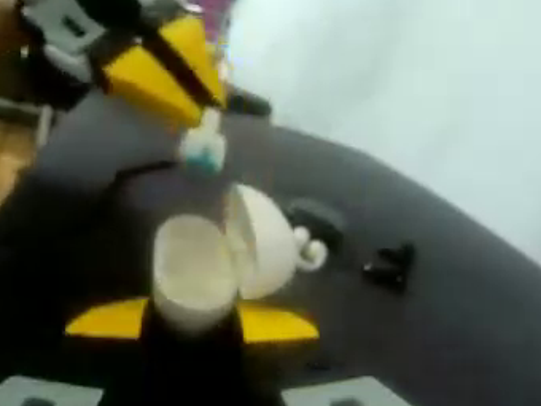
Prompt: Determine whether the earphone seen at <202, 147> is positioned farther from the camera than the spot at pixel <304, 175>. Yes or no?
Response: No

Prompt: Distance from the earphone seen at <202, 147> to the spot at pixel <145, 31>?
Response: Roughly 0.080 meters.

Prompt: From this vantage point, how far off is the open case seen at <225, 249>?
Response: Close to 0.128 meters.

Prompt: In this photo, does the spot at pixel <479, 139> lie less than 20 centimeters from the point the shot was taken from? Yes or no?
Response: No

